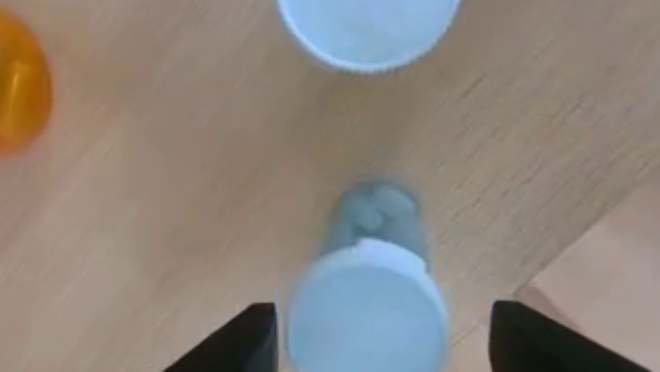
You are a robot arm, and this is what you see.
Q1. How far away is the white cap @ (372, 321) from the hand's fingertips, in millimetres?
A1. 7 millimetres

